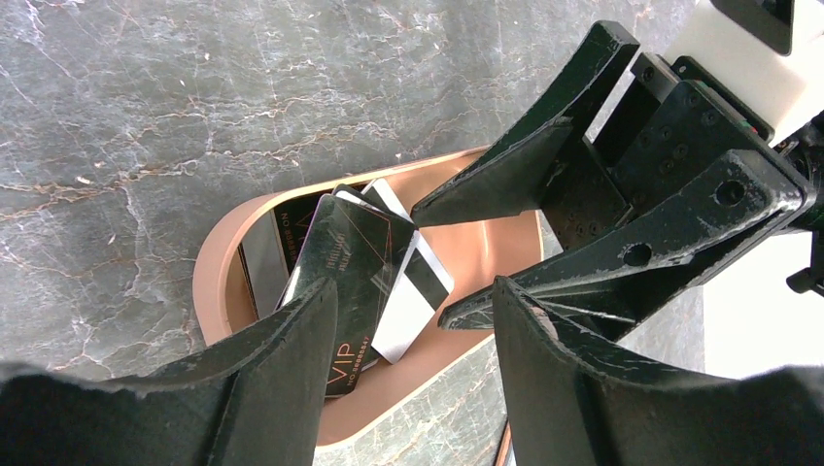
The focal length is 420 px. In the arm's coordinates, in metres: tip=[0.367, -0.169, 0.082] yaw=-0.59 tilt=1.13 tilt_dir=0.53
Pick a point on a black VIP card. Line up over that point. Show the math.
Black VIP card: pixel (359, 237)
Where the gripper would land: (356, 283)
Error right in the image ≈ -0.003 m
Error up in the image ≈ 0.019 m
Image right, in the arm's axes = (cos(yaw), sin(yaw)) = (cos(-0.59), sin(-0.59)) = (0.831, -0.556)
Image up, in the arm's axes = (-sin(yaw), cos(yaw)) = (0.556, 0.831)
Move = error right × image right + error up × image up = -0.003 × (0.831, -0.556) + 0.019 × (0.556, 0.831) = (0.008, 0.017) m
New position = tip + move = (0.367, -0.169) + (0.008, 0.017) = (0.375, -0.152) m
Distance to move = √(0.008² + 0.017²) = 0.019 m
Lined up already (within 0.02 m)? 0.019 < 0.02, so yes
